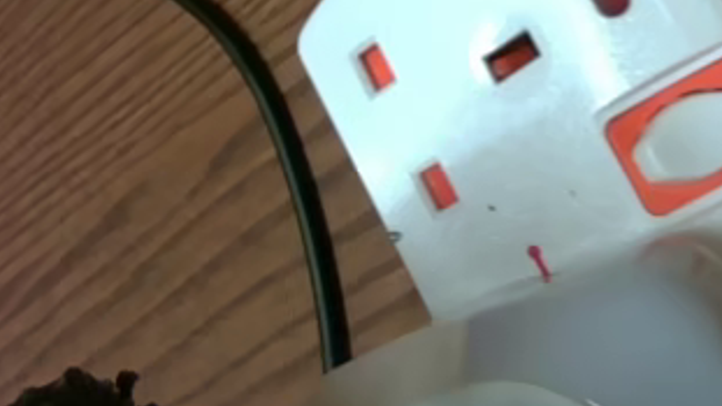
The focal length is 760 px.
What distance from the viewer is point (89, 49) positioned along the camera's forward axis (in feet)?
0.678

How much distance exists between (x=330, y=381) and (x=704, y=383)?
5.3cm

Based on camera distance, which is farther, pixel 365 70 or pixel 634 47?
pixel 365 70

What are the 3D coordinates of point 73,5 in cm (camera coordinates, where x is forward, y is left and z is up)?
(20.7, 7.3, 5.2)

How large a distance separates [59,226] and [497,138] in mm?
154

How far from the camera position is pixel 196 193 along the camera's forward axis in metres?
0.193

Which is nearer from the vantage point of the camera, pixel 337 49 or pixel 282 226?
pixel 337 49

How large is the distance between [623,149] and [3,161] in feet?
0.630

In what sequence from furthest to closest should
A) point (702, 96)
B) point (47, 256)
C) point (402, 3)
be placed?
point (47, 256), point (402, 3), point (702, 96)

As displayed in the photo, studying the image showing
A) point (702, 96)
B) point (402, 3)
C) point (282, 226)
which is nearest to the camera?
point (702, 96)

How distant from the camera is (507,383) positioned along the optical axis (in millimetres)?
83

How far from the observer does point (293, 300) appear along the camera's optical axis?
182 mm

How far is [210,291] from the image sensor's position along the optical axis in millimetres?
197

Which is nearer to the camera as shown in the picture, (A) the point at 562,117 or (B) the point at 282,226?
(A) the point at 562,117

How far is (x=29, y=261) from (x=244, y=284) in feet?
0.272

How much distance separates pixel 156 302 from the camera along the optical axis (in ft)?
0.687

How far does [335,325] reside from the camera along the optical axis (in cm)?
17.3

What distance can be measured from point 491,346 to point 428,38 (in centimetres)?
5.3

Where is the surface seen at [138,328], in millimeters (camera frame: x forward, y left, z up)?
(215, 57, -32)

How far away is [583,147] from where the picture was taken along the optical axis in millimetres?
106

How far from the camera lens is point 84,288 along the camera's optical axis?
0.742ft

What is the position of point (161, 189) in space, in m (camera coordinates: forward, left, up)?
(0.201, 0.048, 0.004)

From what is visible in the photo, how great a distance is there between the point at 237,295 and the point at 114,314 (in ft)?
0.152
